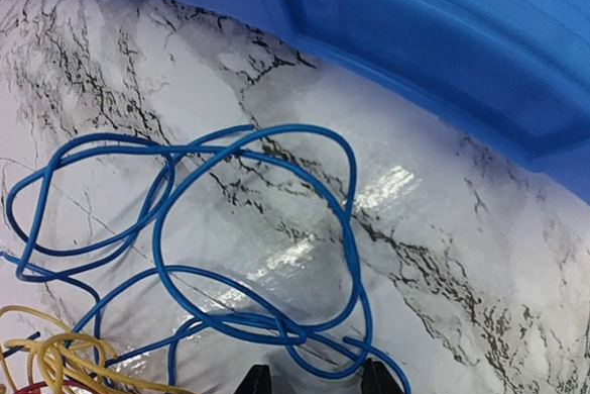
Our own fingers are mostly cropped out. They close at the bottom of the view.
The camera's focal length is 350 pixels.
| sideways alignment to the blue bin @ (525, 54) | right by 3.4 cm |
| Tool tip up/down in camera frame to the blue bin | up |
